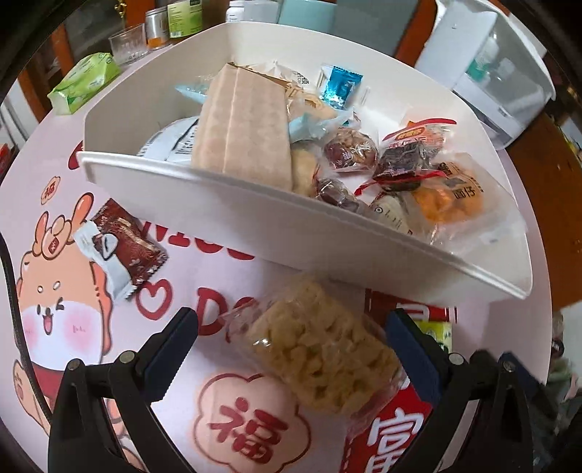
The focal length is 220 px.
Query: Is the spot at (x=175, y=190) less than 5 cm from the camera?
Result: No.
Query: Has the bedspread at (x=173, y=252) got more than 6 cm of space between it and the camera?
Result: Not visible.
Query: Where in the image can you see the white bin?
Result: (x=254, y=226)
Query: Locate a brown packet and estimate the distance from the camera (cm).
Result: (x=124, y=239), 12.4 cm
